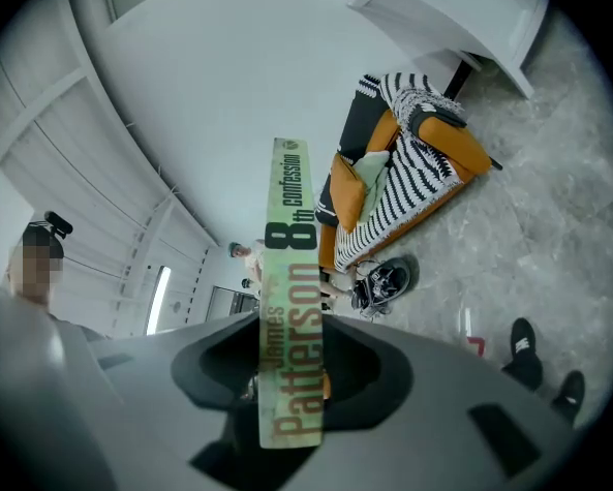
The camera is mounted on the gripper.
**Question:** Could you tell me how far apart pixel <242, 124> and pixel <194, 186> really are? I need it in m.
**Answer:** 1.25 metres.

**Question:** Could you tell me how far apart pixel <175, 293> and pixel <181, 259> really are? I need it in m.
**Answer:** 0.67 metres.

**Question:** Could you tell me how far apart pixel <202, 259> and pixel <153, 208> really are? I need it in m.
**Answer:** 1.98 metres.

